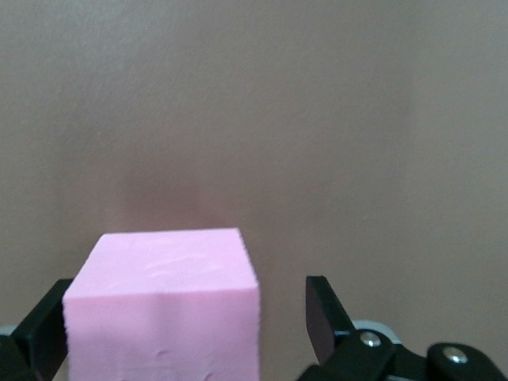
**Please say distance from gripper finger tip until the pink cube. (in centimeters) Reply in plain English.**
The pink cube is 4.9 cm away.

